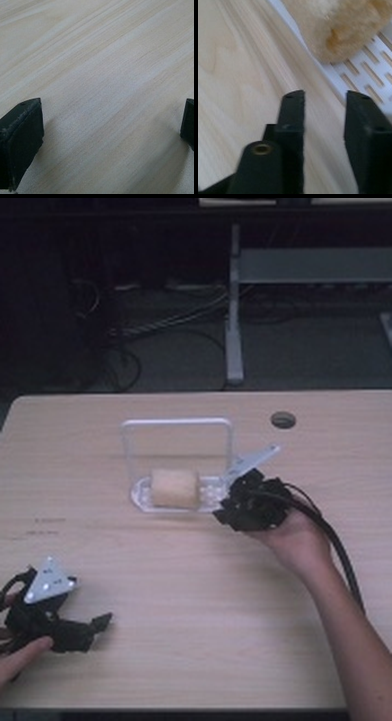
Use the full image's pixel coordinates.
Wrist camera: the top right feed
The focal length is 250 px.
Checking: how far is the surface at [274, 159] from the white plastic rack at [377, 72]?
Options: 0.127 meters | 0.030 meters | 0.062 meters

0.127 meters

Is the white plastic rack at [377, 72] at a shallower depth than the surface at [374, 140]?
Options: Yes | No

No

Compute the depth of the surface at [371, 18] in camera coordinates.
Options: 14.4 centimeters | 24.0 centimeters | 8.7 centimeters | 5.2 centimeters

14.4 centimeters

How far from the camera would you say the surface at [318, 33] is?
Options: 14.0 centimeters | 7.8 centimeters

14.0 centimeters

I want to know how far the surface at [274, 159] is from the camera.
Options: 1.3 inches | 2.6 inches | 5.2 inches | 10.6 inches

2.6 inches

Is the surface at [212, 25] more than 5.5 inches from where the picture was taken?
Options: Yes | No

Yes

